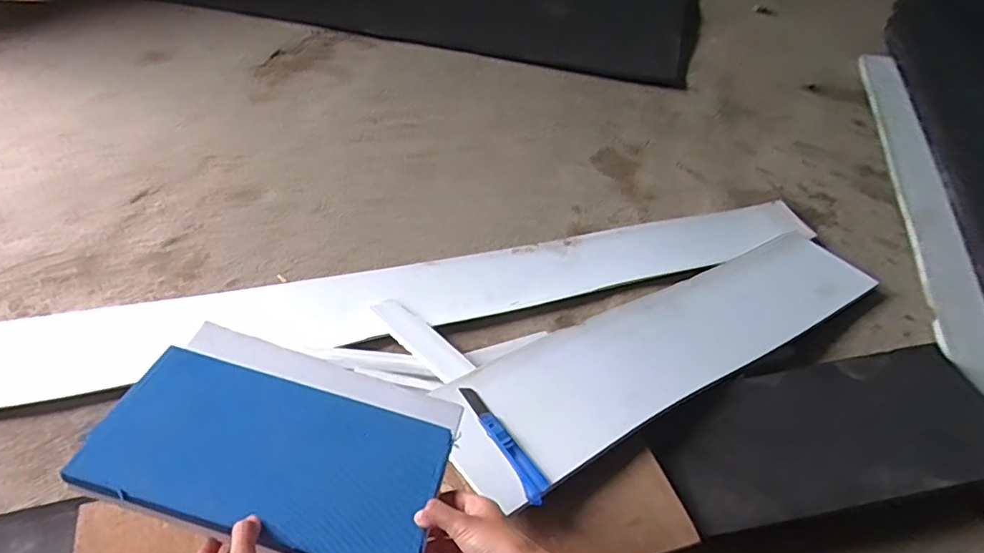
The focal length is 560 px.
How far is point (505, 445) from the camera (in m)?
0.701
